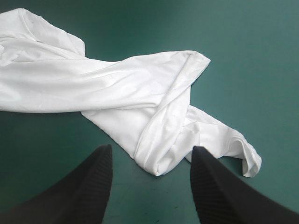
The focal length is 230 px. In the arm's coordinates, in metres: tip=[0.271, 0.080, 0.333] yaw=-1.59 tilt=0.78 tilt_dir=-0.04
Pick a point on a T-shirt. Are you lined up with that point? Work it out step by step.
T-shirt: pixel (116, 83)
Where the gripper would land if lowered vertically: (145, 188)
Error right in the picture ≈ -0.054 m
Error up in the picture ≈ 0.172 m
Picture right, in the arm's axes = (cos(yaw), sin(yaw)) = (cos(-1.59), sin(-1.59)) = (-0.019, -1.000)
Picture up, in the arm's axes = (-sin(yaw), cos(yaw)) = (1.000, -0.019)
Move = error right × picture right + error up × picture up = -0.054 × (-0.019, -1.000) + 0.172 × (1.000, -0.019) = (0.173, 0.051) m
Goal = tip + move = (0.271, 0.080) + (0.173, 0.051) = (0.444, 0.131) m
Distance to move = √(0.173² + 0.051²) = 0.180 m
Lined up (within 0.02 m)? 0.180 ≥ 0.02, so no
